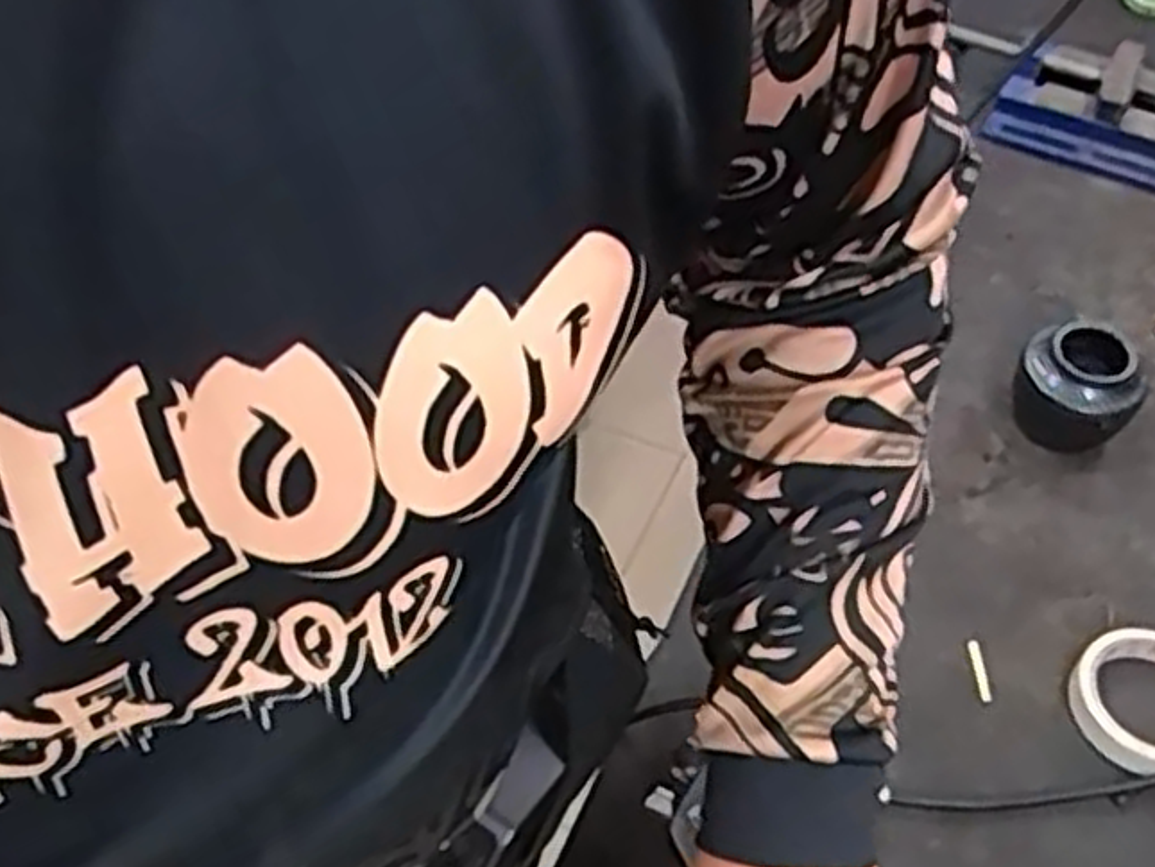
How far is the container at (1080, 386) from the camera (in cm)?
85.0
